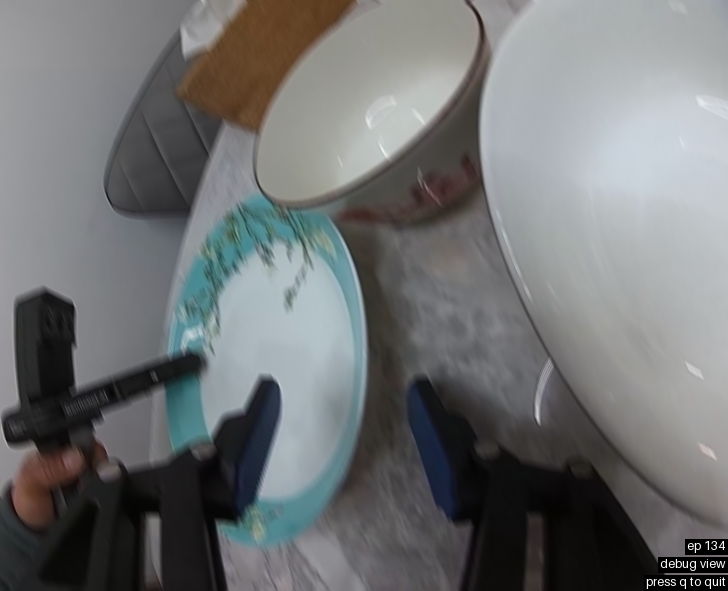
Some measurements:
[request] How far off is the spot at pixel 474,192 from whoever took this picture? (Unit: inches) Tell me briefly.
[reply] Roughly 5.5 in from the viewpoint.
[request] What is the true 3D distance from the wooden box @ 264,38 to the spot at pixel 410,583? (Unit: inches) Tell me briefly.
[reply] 17.1 in
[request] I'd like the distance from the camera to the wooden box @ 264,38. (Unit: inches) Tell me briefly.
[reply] Roughly 9.9 in from the viewpoint.
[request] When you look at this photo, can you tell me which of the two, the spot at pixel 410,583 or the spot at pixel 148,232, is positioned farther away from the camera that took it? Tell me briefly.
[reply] Looks like the spot at pixel 148,232.
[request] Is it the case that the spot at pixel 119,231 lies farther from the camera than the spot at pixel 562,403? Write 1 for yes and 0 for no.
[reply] 1
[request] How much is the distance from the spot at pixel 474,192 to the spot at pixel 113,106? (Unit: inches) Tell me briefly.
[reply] Around 35.8 in, point to point.
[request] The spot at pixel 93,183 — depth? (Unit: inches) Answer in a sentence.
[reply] I'd say 22.3 in.
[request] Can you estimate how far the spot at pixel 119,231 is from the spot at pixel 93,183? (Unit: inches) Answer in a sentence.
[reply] My estimate is 5.7 in.
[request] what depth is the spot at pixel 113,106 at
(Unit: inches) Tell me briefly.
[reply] 22.1 in, roughly.
